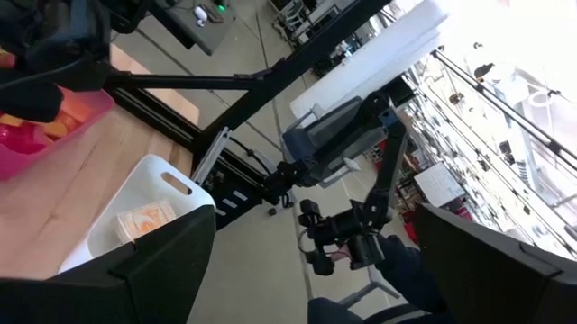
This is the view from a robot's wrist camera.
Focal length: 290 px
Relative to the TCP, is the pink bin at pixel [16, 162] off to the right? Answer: no
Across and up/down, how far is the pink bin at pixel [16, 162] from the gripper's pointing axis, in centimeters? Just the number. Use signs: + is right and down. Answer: -31.4, 5.1
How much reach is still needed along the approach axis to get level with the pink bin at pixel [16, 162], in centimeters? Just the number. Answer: 20.3
